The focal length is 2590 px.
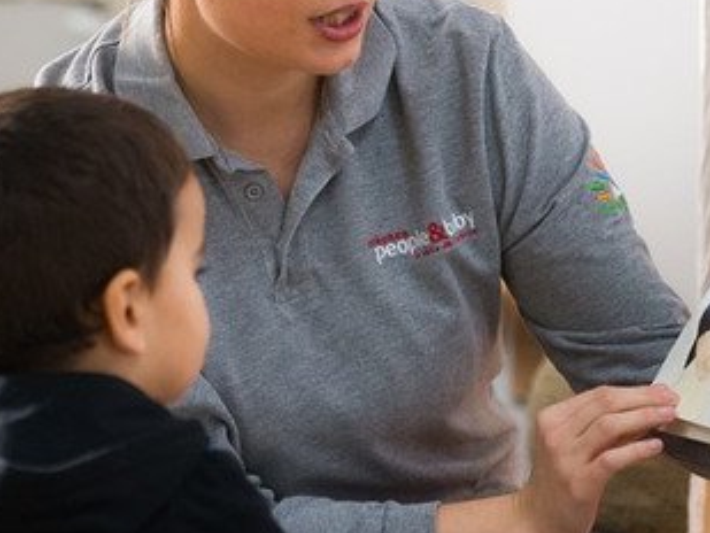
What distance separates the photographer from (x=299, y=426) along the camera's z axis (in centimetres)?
190

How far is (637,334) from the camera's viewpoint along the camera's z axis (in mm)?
1949

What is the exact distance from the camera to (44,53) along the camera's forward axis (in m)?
3.67

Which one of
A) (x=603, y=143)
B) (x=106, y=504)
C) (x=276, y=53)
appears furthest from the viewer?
(x=603, y=143)

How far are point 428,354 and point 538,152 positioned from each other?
0.17 m

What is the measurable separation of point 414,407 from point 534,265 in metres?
0.14

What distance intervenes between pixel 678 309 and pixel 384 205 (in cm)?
24

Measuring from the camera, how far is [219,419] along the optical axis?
188cm

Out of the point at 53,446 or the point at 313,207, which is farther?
the point at 313,207

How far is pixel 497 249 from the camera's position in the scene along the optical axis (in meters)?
1.96

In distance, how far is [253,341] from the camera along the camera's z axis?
1.91 metres

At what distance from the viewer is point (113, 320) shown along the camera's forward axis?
1455 mm

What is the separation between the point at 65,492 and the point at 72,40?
2.29 m

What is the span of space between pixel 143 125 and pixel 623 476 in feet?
6.33

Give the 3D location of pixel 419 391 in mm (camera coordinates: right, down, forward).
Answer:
(48, 93, 1928)

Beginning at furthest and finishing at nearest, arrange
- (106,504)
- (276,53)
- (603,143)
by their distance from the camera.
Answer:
(603,143) > (276,53) > (106,504)

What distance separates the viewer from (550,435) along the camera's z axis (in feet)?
5.71

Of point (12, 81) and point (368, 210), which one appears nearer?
point (368, 210)

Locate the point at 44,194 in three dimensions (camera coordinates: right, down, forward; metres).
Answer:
(-0.17, -0.04, 1.45)

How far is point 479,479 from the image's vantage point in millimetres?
1985

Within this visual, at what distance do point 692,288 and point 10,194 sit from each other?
2169 millimetres

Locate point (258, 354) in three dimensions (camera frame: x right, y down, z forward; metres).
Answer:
(-0.07, 0.07, 1.91)

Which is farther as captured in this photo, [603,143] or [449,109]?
[603,143]
